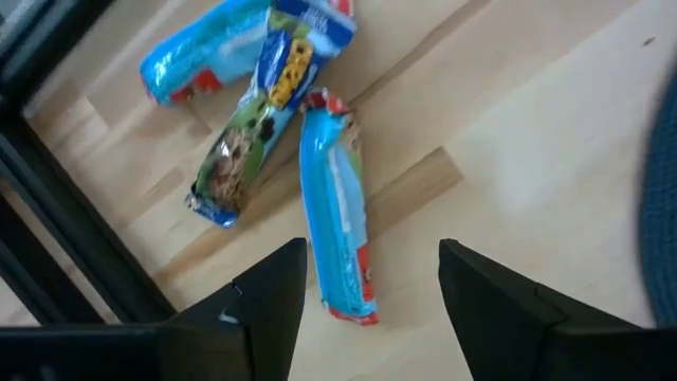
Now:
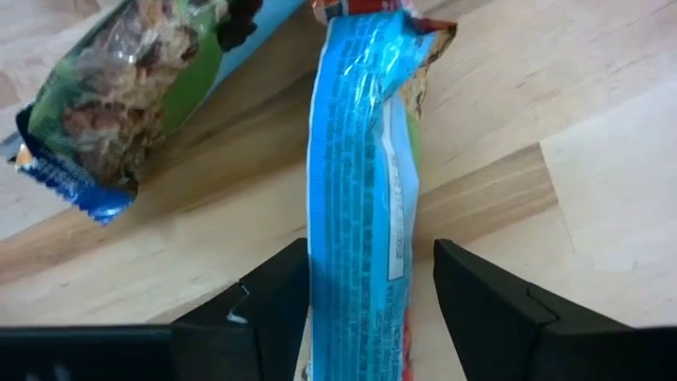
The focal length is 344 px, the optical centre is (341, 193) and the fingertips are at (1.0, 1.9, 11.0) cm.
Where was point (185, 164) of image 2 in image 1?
[259, 196]
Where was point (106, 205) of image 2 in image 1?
[227, 221]
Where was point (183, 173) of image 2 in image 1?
[258, 200]
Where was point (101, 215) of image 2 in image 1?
[225, 227]
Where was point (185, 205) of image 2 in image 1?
[262, 217]
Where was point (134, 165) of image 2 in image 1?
[237, 199]
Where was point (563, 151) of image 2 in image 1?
[459, 146]
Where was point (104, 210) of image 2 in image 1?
[226, 223]
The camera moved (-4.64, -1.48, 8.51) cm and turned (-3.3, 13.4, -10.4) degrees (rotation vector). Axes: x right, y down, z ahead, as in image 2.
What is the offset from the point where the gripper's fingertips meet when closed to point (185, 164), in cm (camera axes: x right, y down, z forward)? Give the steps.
In image 1: (259, 196)
Lens distortion: small, but there's too little parallax to triangulate reliably
Estimated depth ≈ 10.4 cm
Right of the camera = (x - centre x) × depth / focal length = (185 - 341) × 10.4 / 344 = -4.7 cm
Down from the camera = (y - centre y) × depth / focal length = (164 - 193) × 10.4 / 344 = -0.9 cm
Offset = (right, down, depth) - fingertips = (-4.7, -0.9, 10.4) - (1.0, 1.9, 11.0) = (-5.7, -2.8, -0.6) cm
Between the fingers? no
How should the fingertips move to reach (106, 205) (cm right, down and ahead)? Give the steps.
In image 1: (227, 221)
Lens distortion: small
Corrected for the turn = (227, 221) rotated by (3.3, -13.4, 10.4) degrees = (127, 172)
Disparity in y = 172 - 205 = -33 px
Pixels from centre = 172 - 193 = -21 px
Depth = (focal length × move down - pixels from centre × move ahead) / disparity = (344 × (-1.48) - (-21) × 8.51) / (-33) = (-509.12 - (-178.71)) / (-33) = -330.41 / (-33) = 10.0 cm
Right of the camera = (x - centre x) × depth / focal length = (106 - 341) × 10.0 / 344 = -6.8 cm
Down from the camera = (y - centre y) × depth / focal length = (205 - 193) × 10.0 / 344 = 0.3 cm
Offset = (right, down, depth) - fingertips = (-6.8, 0.3, 10.0) - (1.0, 1.9, 11.0) = (-7.8, -1.6, -1.0) cm
Between the fingers? no
